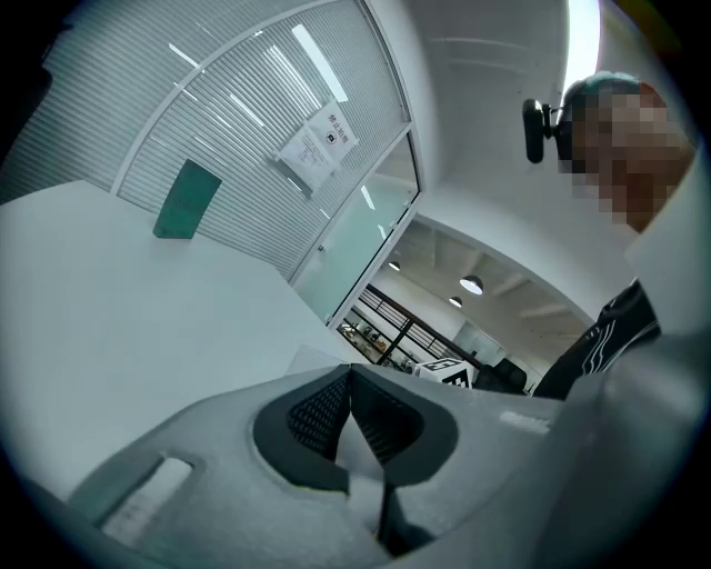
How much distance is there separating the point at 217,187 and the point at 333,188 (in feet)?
2.366

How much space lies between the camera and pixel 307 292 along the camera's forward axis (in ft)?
6.835

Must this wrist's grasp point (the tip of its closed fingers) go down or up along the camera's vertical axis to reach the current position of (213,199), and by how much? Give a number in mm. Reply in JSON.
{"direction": "up", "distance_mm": 423}

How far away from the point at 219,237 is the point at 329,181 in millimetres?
716

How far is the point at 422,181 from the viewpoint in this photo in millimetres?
1760

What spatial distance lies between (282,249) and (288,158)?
21.04 inches

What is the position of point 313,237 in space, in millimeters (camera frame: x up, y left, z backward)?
(316, 272, -1147)

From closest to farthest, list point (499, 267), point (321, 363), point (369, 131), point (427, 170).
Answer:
point (321, 363), point (369, 131), point (427, 170), point (499, 267)

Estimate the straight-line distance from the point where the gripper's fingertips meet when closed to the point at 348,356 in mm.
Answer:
502

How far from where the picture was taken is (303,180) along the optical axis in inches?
33.38

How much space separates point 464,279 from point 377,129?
2995 mm

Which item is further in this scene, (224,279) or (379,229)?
(379,229)

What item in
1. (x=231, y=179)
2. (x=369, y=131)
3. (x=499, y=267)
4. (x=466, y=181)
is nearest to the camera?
(x=231, y=179)

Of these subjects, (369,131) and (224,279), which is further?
(369,131)

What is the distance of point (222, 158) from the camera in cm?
51.1

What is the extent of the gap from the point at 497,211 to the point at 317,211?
7.158 feet

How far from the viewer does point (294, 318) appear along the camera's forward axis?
0.569m

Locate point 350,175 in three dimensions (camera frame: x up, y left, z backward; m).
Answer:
(0.743, 0.013, -1.050)

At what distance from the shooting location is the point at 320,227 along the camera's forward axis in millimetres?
1138

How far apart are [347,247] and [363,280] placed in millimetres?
455

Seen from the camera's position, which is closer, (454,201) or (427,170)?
(427,170)

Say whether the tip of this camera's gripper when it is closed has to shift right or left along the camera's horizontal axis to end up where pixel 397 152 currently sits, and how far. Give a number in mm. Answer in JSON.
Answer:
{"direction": "right", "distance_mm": 441}

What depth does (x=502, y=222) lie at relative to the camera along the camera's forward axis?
158.3 centimetres

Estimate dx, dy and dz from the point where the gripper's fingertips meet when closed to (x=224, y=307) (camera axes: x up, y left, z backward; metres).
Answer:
(-0.010, 0.325, -0.248)

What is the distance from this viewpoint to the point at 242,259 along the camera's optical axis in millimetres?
724

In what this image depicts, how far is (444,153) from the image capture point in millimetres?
1727

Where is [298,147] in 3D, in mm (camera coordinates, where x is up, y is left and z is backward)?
(695, 278, -706)
